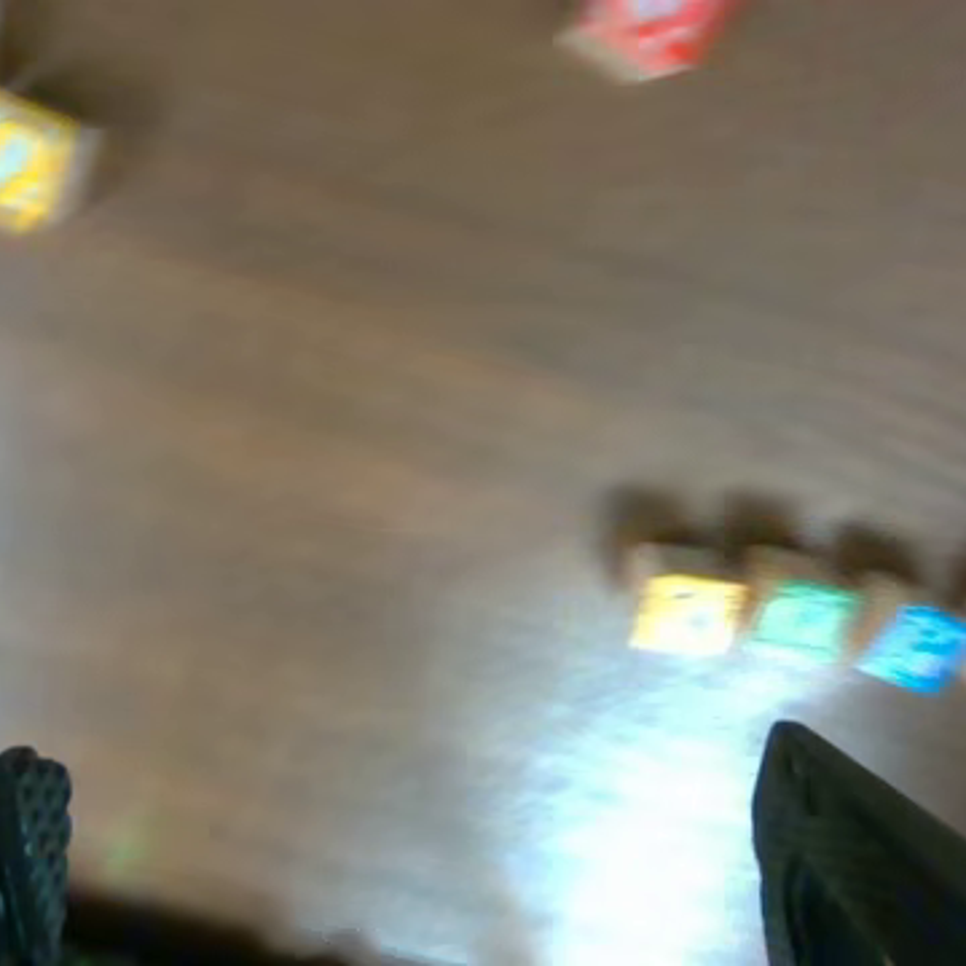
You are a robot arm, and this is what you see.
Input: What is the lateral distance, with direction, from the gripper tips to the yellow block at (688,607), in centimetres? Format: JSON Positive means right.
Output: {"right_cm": 11.2}
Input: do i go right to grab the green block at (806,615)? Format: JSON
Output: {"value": true}
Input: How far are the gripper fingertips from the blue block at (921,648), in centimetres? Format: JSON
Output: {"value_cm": 31.1}
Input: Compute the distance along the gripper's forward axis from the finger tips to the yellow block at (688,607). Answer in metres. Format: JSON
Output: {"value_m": 0.195}
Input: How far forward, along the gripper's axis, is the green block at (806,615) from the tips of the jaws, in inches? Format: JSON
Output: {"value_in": 7.7}
